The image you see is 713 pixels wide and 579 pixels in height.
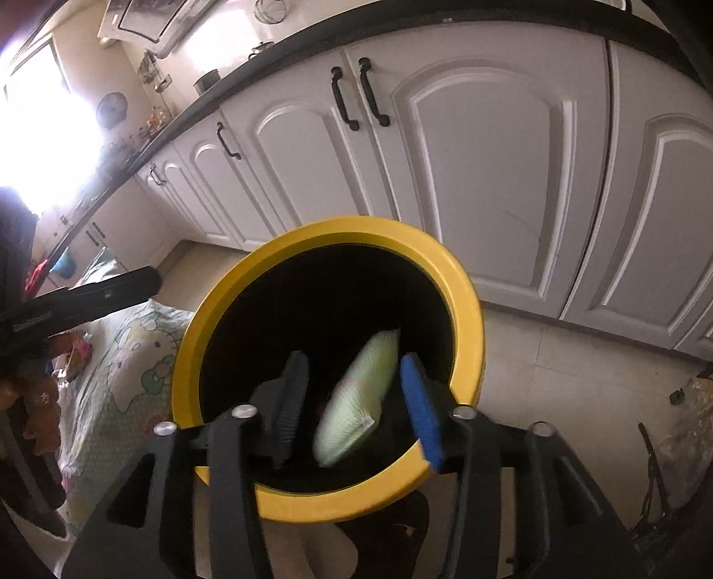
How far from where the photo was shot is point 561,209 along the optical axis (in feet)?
1.114

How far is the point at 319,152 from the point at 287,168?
0.401 feet

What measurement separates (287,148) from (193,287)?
1.071 metres

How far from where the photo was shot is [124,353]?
0.191 m

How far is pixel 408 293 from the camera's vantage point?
26.3 centimetres

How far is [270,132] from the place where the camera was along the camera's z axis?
1.730 ft

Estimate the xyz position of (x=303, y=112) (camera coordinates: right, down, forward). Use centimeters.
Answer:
(-10.1, -35.3, 44.8)

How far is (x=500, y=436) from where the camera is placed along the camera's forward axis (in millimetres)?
67

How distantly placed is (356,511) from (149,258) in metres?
1.885

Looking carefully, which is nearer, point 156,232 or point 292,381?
point 292,381

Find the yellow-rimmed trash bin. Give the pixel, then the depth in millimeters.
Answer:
(469, 320), 163 millimeters

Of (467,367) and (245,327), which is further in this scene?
(245,327)

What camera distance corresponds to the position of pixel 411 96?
334 mm

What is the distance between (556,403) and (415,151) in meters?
0.622

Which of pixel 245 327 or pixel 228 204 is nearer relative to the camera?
pixel 245 327

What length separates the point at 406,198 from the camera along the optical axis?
20.19 inches

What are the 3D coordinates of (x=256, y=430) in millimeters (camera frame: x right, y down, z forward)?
(-30, 41, 71)

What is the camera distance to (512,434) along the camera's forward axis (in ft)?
0.221

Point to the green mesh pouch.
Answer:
(357,397)
